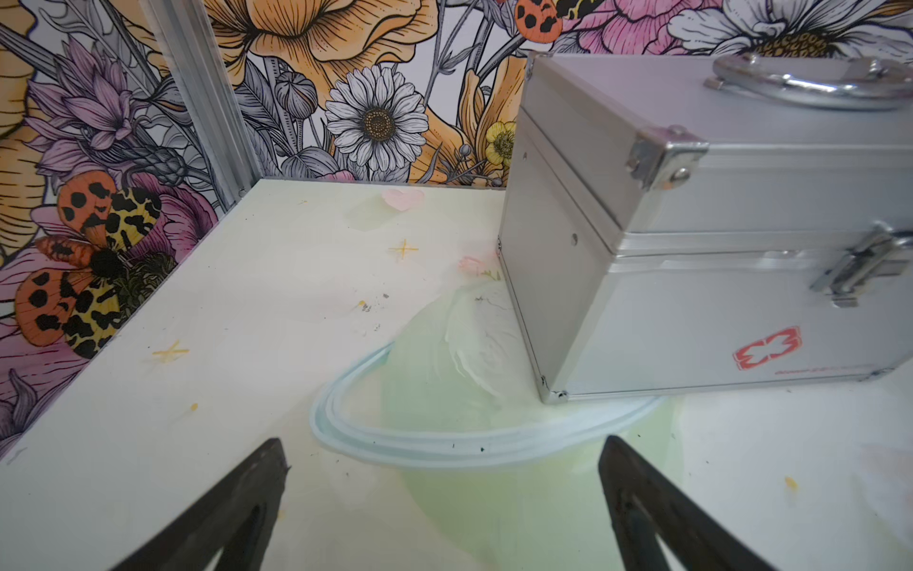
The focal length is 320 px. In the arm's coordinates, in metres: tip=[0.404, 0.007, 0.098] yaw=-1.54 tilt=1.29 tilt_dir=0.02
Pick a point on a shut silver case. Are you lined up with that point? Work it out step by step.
Shut silver case: at (716, 248)
Where the gripper would land, going straight down: (439, 533)
Error right in the picture ~ 0.107 m
Error up in the picture ~ 0.065 m
Picture right, in the arm's axes = (cos(yaw), sin(yaw)) = (cos(-1.54), sin(-1.54)) = (0.031, -1.000)
Picture up, in the arm's axes = (-sin(yaw), cos(yaw)) = (1.000, 0.031)
Move = error right * picture right + error up * picture up = 0.107 * (0.031, -1.000) + 0.065 * (1.000, 0.031) = (0.068, -0.105) m
New position = tip + move = (0.404, 0.007) + (0.068, -0.105) = (0.472, -0.098) m
Length of the move = sqrt(0.068**2 + (-0.105)**2) = 0.125 m
Lined up (within 0.02 m)? 0.125 >= 0.02, so no
